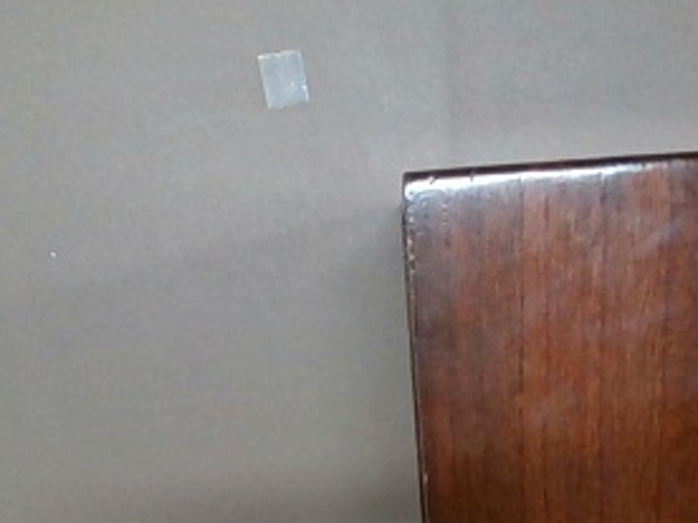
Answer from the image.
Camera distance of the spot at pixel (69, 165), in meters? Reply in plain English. It's 0.577 metres away.
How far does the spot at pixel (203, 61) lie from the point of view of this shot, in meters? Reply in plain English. 0.575 metres, roughly.
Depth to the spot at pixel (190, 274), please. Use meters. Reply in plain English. Estimated at 0.575 metres.
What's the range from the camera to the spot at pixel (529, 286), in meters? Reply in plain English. The spot at pixel (529, 286) sits about 0.359 metres away.
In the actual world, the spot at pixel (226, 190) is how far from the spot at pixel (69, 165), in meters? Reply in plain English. Roughly 0.091 metres in a straight line.
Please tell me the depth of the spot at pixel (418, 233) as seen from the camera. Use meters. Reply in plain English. I'd say 0.360 metres.
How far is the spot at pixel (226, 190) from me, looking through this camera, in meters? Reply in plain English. The spot at pixel (226, 190) sits about 0.574 metres away.
